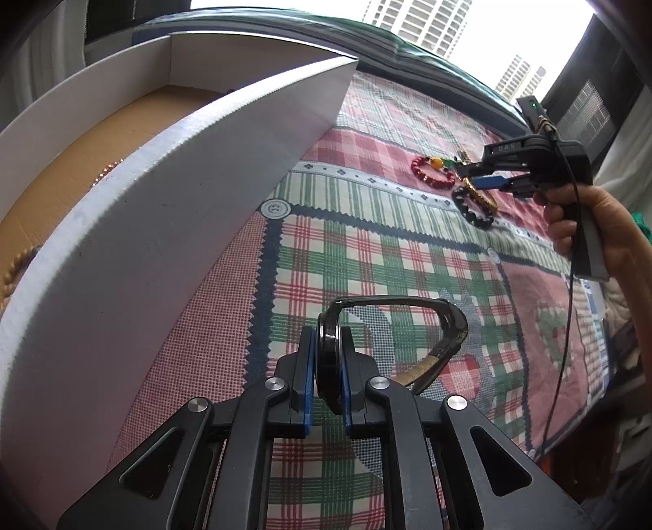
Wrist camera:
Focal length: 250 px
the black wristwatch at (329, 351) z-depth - 9.5 centimetres
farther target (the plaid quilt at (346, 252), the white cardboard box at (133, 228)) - the plaid quilt
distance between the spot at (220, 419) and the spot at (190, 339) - 8.1 centimetres
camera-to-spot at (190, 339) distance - 12.8 centimetres
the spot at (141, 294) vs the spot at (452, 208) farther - the spot at (452, 208)
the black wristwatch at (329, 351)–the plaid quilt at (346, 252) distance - 10.5 centimetres
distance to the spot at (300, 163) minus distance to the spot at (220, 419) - 16.9 centimetres
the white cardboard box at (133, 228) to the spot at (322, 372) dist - 9.0 centimetres
